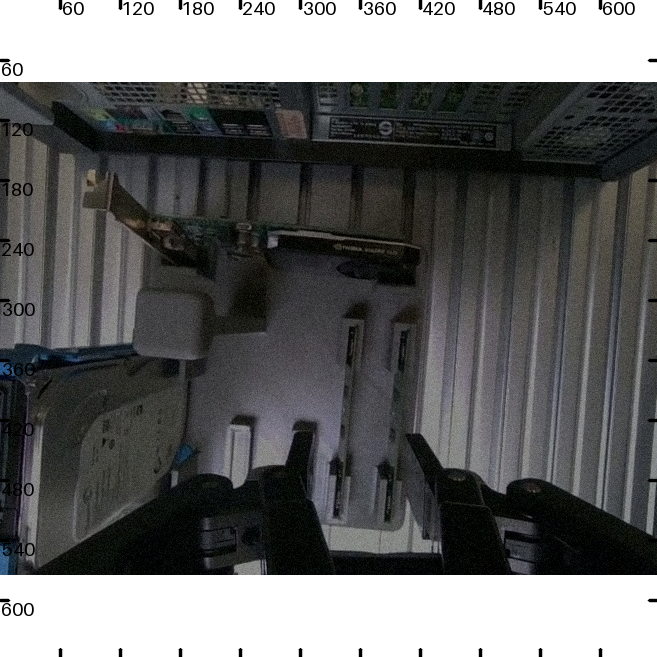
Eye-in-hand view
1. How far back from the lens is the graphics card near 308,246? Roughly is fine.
0.23 metres
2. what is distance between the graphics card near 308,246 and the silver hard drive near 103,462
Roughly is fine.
0.16 metres
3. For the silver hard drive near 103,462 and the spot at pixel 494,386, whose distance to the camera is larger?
The spot at pixel 494,386
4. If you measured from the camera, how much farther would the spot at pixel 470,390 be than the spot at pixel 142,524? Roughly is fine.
0.23 metres
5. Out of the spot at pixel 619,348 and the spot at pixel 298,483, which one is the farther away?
The spot at pixel 619,348
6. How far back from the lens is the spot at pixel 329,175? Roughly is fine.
0.31 metres
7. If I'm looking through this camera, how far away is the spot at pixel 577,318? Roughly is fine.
0.30 metres
